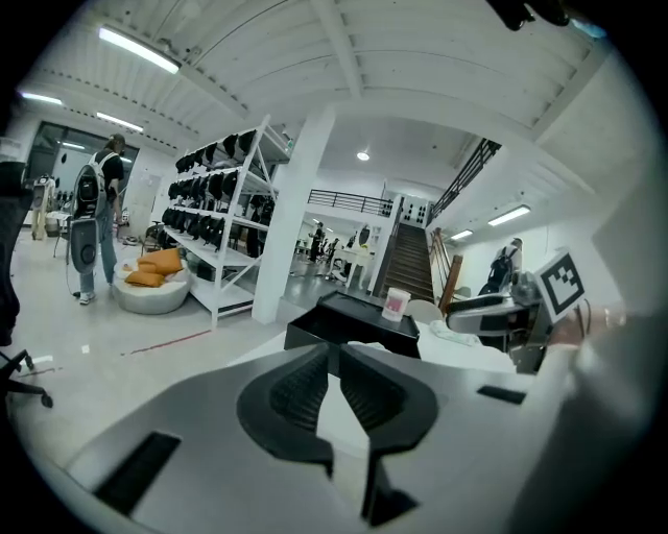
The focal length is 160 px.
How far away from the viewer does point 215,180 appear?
1.135 m

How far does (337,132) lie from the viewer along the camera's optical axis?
540.8 centimetres

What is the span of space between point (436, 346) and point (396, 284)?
344.7cm

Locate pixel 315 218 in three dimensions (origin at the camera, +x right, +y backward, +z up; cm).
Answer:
(-90.5, -794.0, 251.4)

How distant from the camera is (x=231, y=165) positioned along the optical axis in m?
1.488

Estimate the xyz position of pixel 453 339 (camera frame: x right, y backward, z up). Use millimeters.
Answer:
(457, -482, -277)

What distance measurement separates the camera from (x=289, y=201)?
1488 mm

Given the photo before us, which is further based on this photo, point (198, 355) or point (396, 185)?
point (396, 185)

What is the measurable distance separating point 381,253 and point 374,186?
5516mm

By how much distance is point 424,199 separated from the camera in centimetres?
681.4

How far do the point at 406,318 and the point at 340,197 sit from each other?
25.635 feet

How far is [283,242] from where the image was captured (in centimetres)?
158.1

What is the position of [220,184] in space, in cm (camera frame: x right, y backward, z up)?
(-101.7, -115.2, 75.1)

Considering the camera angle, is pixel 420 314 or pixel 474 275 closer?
pixel 420 314

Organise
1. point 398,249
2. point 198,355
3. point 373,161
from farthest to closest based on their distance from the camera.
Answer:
point 373,161 → point 398,249 → point 198,355

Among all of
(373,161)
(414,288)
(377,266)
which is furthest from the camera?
(373,161)

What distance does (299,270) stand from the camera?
373.8cm

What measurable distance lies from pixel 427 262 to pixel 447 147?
4.605 m

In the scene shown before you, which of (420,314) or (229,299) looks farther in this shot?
(229,299)

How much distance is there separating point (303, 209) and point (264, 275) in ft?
2.737

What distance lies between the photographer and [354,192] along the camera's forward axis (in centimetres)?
728.7

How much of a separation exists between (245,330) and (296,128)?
7.167 meters

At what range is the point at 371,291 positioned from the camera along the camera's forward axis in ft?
10.450
